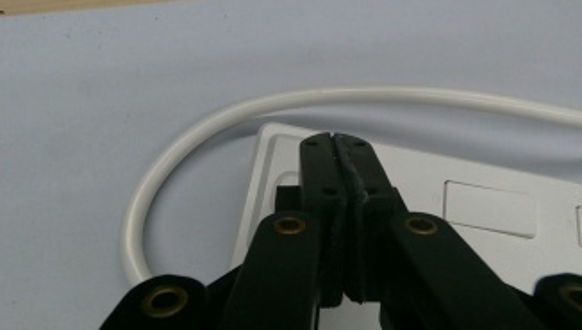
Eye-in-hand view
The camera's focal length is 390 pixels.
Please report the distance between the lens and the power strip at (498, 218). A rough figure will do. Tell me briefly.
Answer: Roughly 12 centimeters from the viewpoint.
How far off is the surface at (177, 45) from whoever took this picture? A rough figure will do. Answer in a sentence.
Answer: The depth is 17 centimeters.
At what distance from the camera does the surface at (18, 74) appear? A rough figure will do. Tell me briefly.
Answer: 16 centimeters.
